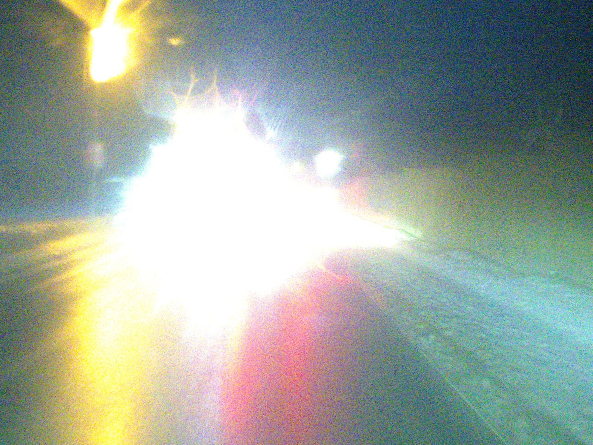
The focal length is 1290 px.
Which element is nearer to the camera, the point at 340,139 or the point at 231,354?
the point at 231,354

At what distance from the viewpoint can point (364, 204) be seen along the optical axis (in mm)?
69758

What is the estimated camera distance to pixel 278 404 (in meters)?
9.63

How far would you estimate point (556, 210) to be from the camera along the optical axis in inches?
771

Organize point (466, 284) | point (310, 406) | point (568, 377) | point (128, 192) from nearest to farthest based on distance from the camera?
point (310, 406) < point (568, 377) < point (466, 284) < point (128, 192)

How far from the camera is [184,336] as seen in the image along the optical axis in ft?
45.8

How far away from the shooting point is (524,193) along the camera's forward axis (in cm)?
2228

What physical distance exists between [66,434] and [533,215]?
14.1 metres

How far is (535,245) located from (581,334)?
7668 mm

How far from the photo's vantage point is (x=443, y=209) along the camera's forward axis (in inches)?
1353

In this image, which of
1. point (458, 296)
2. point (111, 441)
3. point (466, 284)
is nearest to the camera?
point (111, 441)

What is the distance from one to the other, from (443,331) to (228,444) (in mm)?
6429

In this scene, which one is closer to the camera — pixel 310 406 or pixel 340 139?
pixel 310 406

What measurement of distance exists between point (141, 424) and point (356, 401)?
193cm

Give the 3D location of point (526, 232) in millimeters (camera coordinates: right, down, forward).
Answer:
(3924, 173, 22154)

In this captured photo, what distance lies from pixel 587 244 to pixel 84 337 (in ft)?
24.0

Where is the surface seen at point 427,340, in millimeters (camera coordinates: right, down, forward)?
(1380, 1238, 13659)

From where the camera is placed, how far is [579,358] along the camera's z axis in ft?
37.7

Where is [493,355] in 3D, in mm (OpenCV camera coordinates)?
(1774, 1190, 11630)

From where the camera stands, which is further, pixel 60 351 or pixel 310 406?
pixel 60 351

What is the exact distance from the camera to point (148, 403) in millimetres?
9731

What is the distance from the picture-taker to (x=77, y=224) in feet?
137

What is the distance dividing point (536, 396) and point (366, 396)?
131 cm
